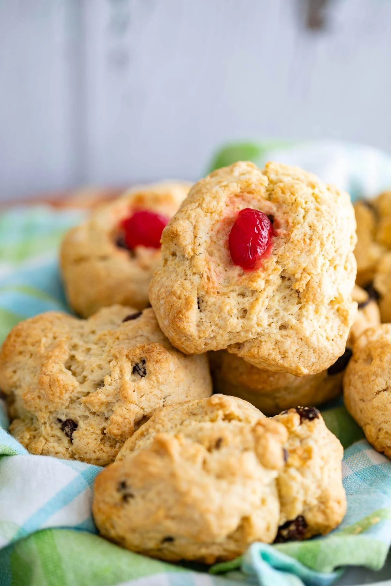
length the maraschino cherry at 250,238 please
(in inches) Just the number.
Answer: 0.9
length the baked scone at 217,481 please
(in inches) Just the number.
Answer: 3.1
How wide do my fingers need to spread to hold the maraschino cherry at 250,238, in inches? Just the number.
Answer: 0.6
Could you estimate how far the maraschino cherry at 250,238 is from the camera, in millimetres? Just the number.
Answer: 308
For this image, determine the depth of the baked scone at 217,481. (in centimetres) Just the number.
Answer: 27.2
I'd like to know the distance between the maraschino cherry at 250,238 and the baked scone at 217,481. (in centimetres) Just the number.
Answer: 8.7
